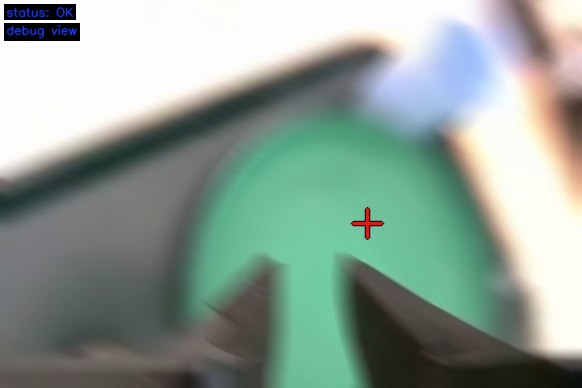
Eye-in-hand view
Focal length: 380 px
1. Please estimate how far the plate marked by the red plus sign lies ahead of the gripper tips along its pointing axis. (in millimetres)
201 millimeters
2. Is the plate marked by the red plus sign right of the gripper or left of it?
right
